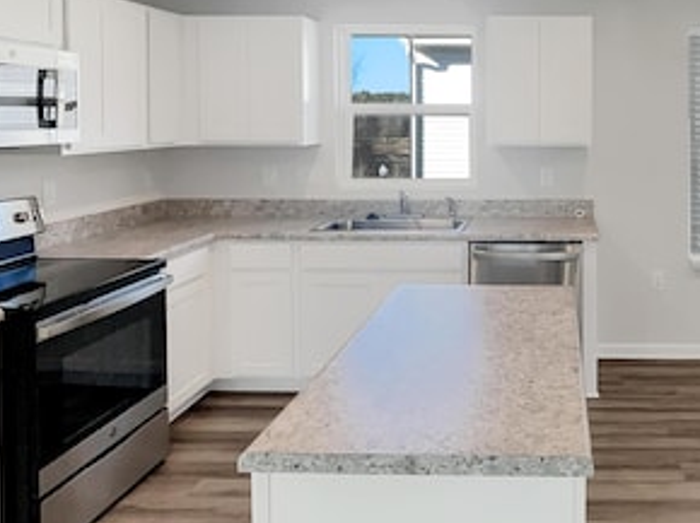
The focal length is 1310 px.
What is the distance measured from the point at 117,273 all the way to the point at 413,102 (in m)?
3.23

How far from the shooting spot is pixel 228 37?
23.9ft

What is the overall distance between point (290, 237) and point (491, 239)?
41.0 inches

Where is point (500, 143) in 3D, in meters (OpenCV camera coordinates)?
(0.86, -0.67, 7.41)

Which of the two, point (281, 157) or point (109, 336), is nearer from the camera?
point (109, 336)

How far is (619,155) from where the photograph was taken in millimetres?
7707

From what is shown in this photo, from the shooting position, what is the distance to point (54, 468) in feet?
14.0

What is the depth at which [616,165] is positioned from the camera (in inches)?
304

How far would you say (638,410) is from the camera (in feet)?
20.9

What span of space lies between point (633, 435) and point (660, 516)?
1.30 m

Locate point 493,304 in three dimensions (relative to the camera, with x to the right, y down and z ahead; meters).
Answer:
(0.44, 0.13, 3.95)

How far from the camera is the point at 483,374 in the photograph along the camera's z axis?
9.18 feet

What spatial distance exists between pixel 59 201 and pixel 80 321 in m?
1.98

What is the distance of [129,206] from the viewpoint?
7.31 meters

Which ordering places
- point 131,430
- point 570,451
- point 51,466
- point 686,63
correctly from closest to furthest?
1. point 570,451
2. point 51,466
3. point 131,430
4. point 686,63

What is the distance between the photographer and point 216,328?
22.4ft

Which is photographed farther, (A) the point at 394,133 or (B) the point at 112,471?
(A) the point at 394,133

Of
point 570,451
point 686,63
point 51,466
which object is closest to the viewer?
point 570,451

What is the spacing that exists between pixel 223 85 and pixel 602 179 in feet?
7.43

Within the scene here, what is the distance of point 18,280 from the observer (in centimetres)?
483

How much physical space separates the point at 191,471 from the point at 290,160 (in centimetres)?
286

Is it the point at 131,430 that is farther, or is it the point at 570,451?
the point at 131,430

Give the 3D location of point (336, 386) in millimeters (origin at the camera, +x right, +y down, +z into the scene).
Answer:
(-26, 260, 2714)
